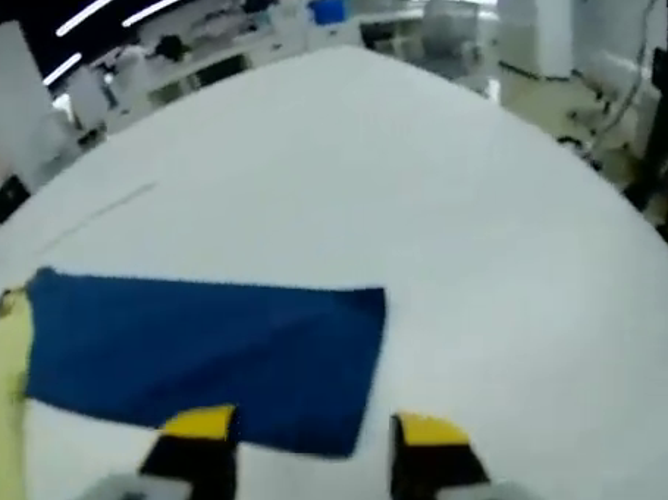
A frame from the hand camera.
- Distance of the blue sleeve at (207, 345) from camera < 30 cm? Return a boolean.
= true
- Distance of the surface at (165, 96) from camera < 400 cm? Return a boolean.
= true
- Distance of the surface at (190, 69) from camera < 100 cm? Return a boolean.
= false
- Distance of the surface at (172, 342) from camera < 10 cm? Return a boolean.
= false
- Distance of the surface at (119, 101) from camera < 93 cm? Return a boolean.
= false
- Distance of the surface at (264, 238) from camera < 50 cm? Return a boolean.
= true
